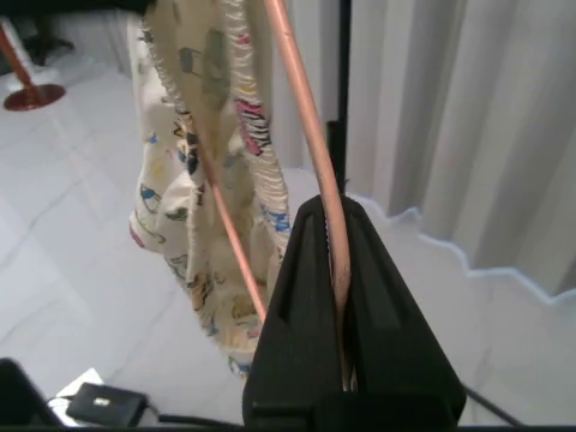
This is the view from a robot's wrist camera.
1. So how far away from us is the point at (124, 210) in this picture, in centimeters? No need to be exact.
Estimated at 174cm.
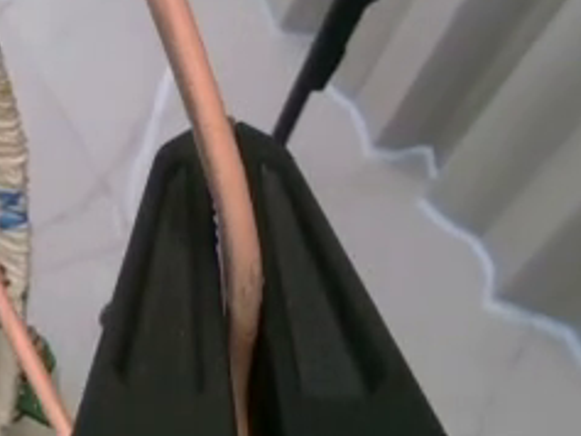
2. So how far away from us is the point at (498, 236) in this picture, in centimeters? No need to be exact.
Estimated at 152cm.
